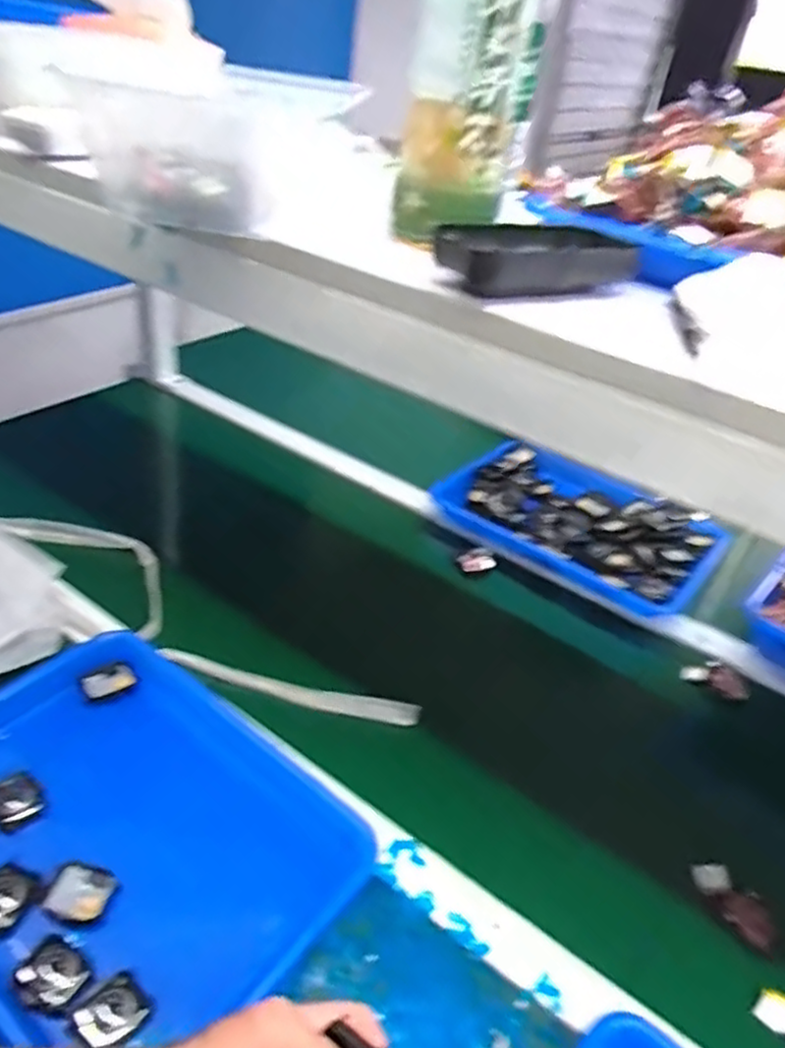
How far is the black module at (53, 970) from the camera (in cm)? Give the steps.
Edge pixels: (78, 948), (26, 1007)
Physical size ~ 5.0 cm
Size in pixels = sqrt((78 - 26)**2 + (1007 - 948)**2) = 79 px
Focal length ~ 710 px
Distance from the camera = focal length * physical size / size in pixels = 710 * 5.0 / 79 = 44.9 cm
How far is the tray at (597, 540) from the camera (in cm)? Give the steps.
Edge pixels: (461, 467), (707, 581)
Physical size ~ 35.2 cm
Size in pixels = sqrt((707 - 461)**2 + (581 - 467)**2) = 271 px
Distance from the camera = focal length * physical size / size in pixels = 710 * 35.2 / 271 = 92.2 cm
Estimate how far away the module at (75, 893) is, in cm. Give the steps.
Edge pixels: (95, 866), (63, 923)
Physical size ~ 4.5 cm
Size in pixels = sqrt((95 - 63)**2 + (923 - 866)**2) = 65 px
Distance from the camera = focal length * physical size / size in pixels = 710 * 4.5 / 65 = 49.2 cm
